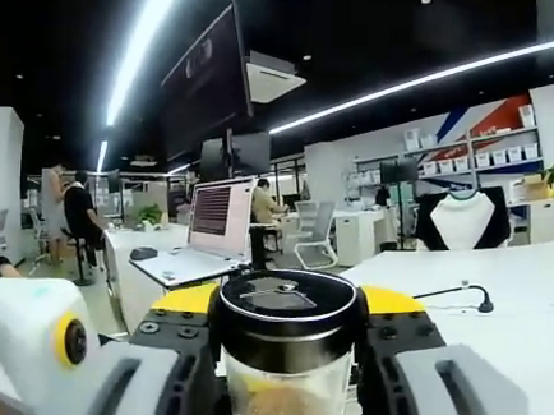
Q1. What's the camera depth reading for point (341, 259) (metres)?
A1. 3.66 meters

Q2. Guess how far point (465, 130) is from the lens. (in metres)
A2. 4.13 meters

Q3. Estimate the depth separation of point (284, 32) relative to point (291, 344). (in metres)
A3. 2.39 meters

